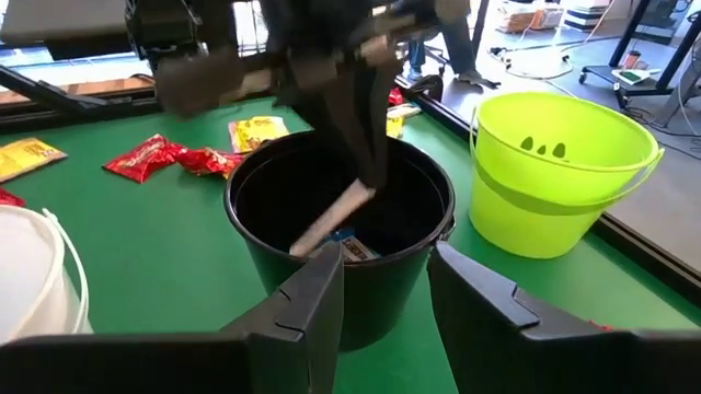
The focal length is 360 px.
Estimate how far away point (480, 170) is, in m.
0.322
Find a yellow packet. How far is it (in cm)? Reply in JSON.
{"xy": [261, 129], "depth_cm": 50.4}
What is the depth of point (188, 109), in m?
0.144
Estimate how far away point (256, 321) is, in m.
0.060
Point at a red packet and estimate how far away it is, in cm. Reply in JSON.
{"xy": [149, 157], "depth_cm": 43.5}
